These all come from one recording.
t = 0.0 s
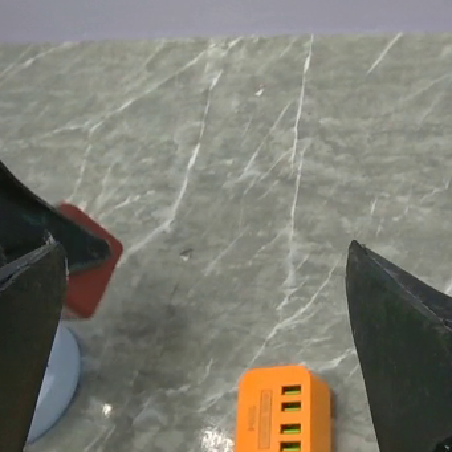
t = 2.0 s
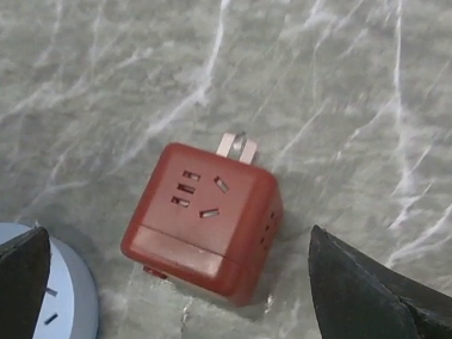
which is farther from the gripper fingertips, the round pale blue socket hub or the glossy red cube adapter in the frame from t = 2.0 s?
round pale blue socket hub

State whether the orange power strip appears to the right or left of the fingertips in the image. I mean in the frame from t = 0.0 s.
right

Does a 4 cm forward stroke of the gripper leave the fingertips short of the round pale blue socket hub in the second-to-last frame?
yes

